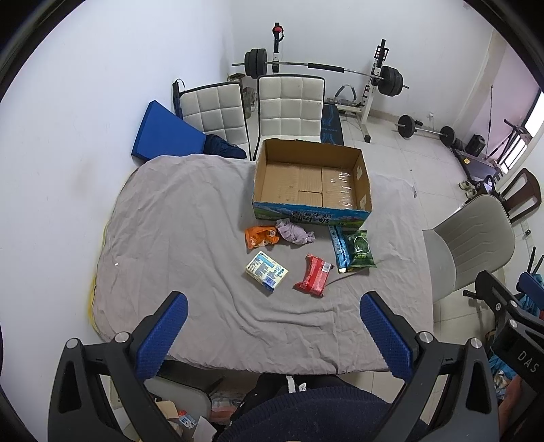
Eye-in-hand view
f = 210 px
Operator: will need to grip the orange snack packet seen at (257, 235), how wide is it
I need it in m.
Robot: 0.060 metres.
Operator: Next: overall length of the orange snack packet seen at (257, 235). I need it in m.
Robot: 0.094 metres.
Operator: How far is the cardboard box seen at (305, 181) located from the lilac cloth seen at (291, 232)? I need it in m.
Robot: 0.218 metres.
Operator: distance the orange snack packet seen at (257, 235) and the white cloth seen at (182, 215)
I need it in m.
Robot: 0.271 metres.
